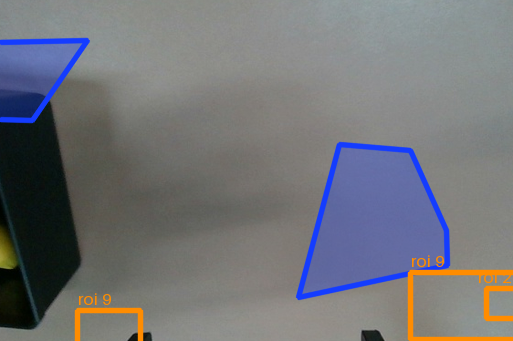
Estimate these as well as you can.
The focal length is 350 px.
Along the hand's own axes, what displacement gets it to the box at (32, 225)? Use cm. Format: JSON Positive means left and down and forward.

{"left_cm": 23.3, "down_cm": -2.1, "forward_cm": 18.9}

